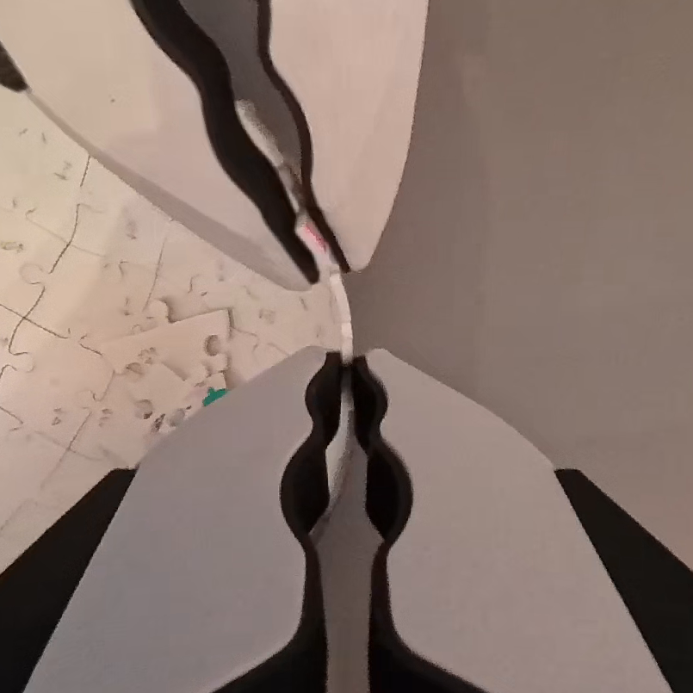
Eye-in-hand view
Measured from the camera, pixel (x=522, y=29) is 0.216 meters away.
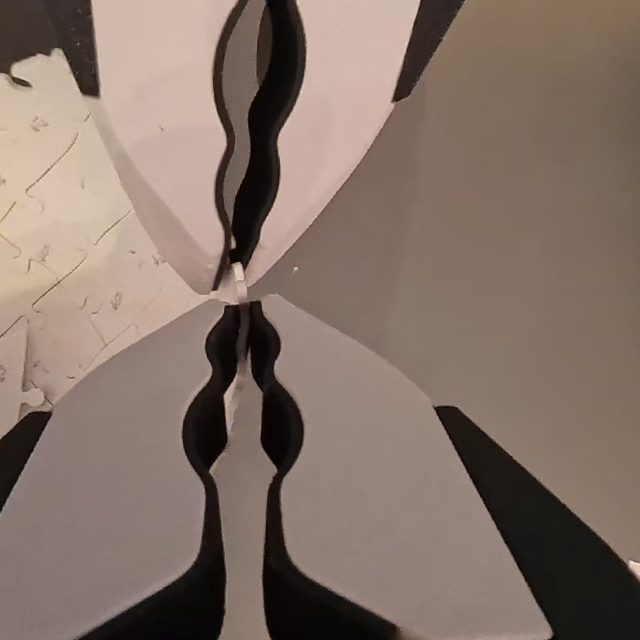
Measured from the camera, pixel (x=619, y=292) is 0.266 meters away.
